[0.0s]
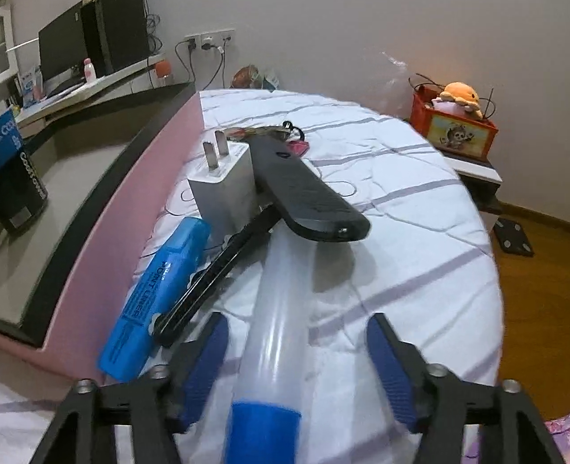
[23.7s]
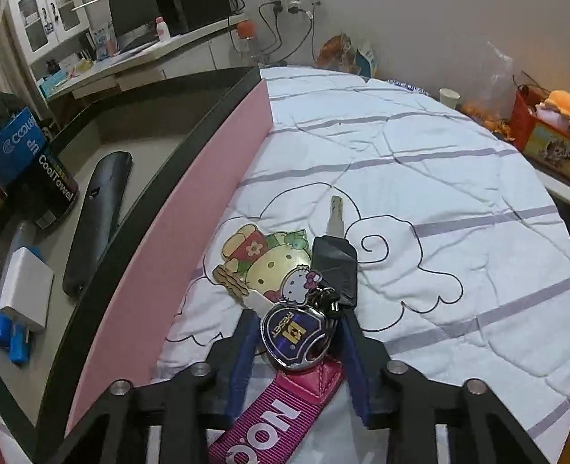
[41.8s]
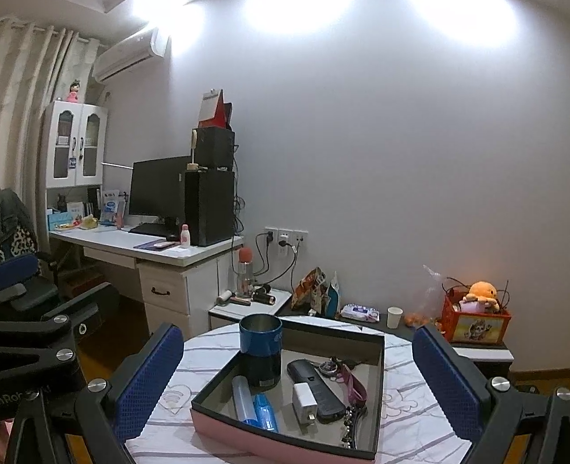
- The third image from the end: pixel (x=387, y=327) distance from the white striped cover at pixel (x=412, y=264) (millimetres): 60
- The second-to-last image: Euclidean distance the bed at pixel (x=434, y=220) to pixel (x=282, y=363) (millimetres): 117
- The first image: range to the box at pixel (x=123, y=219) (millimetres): 143
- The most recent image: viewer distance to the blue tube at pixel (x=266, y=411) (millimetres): 313
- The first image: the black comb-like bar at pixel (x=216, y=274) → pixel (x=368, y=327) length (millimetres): 77
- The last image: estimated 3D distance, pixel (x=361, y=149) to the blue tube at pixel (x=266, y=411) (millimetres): 1221
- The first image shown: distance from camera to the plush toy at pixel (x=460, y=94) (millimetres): 771
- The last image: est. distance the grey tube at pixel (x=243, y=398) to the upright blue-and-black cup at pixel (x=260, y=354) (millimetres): 72
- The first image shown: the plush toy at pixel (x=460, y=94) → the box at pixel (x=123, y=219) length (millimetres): 1096
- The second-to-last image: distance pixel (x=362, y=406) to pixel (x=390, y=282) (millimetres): 72
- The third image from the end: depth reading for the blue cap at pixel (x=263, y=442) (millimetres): 68
